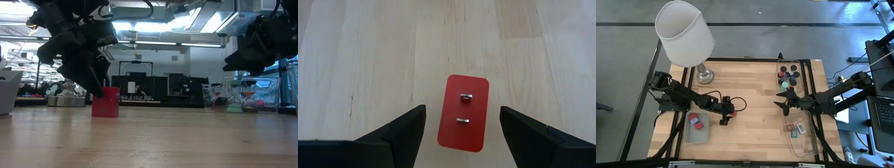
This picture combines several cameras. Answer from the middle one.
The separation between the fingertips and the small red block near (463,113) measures 1.7 centimetres.
